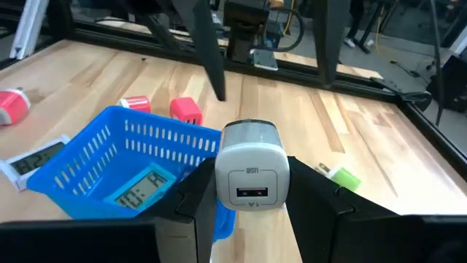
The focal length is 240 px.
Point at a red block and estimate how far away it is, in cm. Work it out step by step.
Pixel: (185, 112)
Edge pixels: (169, 111), (201, 111)
Size in the image = 201 - 169 = 32 px
Actual size ~ 4.4 cm
Distance from the camera = focal length * actual size / size in the image = 240 * 4.4 / 32 = 33.0 cm
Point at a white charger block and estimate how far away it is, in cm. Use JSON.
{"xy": [252, 169], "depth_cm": 8.9}
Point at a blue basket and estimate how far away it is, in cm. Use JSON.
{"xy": [130, 139], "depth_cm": 26.9}
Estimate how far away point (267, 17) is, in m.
0.43
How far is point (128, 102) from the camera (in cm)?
30.8
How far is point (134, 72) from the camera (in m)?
0.43
